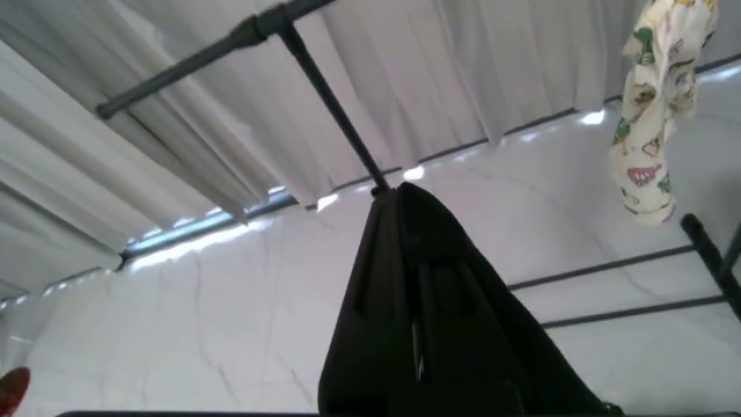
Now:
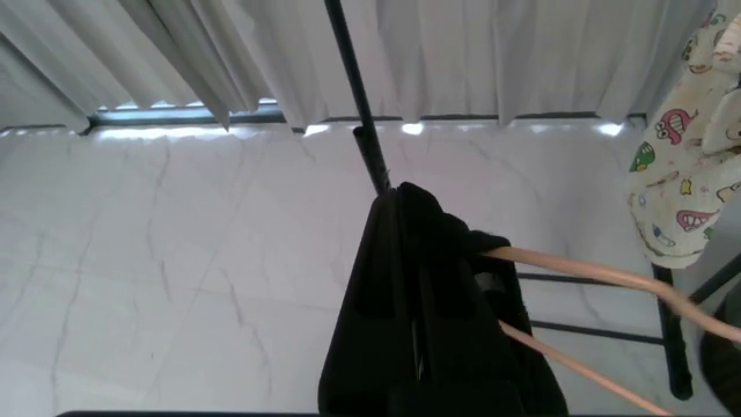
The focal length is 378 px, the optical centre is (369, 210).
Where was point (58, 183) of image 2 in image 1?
[105, 322]
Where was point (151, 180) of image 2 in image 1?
[189, 293]
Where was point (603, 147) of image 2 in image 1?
[593, 136]
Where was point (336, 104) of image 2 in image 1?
[338, 173]
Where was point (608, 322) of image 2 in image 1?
[663, 295]
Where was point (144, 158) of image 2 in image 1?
[177, 274]
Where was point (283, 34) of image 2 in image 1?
[275, 128]
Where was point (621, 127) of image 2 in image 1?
[602, 113]
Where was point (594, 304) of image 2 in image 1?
[642, 281]
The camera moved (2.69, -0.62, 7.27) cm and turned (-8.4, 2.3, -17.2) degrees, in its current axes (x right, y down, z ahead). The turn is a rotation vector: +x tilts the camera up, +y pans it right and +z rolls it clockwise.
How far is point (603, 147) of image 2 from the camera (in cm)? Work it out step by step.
In image 1: (593, 136)
Lens distortion: small
Corrected for the turn = (593, 136) rotated by (8.4, -2.3, 17.2) degrees = (599, 149)
Shift in x = 599 - 603 = -4 px, too small to triangulate
Estimated depth: about 142.5 cm
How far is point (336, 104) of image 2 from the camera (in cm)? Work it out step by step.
In image 1: (338, 173)
Lens distortion: small
Corrected for the turn = (338, 173) rotated by (8.4, -2.3, 17.2) degrees = (343, 106)
Shift in x = 343 - 336 = 7 px, too small to triangulate
Estimated depth: about 174.5 cm
